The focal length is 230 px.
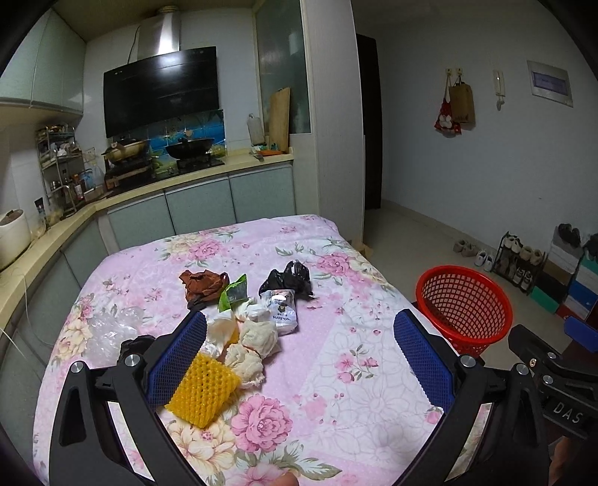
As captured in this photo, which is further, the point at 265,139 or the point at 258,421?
the point at 265,139

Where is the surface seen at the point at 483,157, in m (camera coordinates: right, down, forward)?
(1.500, -0.733, 1.312)

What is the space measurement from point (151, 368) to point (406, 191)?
100.99 inches

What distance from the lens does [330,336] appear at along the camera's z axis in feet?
0.927

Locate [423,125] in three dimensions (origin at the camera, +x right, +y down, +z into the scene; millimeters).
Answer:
(1181, -1160, 1718)

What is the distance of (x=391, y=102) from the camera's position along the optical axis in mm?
1911

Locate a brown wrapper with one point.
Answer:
(202, 286)

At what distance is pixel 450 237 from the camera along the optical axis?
1824 mm

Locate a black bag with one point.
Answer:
[289,280]

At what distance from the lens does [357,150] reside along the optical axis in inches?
44.93

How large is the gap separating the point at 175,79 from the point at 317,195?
4.180 feet

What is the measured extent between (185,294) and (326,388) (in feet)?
0.942

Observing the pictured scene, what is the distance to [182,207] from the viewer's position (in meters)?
1.111

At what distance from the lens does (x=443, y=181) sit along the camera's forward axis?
5.833 ft

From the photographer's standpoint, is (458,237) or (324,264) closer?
(324,264)

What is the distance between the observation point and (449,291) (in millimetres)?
421

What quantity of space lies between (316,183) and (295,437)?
3.621 ft

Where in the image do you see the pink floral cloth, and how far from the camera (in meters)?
[336, 392], 0.211 meters

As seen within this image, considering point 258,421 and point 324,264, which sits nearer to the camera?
point 258,421

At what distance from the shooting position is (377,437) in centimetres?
15.5

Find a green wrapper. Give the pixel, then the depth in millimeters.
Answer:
(234, 297), 306 millimeters

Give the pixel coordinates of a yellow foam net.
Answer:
[203, 391]

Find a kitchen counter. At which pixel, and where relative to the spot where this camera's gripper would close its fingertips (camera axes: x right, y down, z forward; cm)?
[157,186], offset (-73.5, -35.5, 87.6)
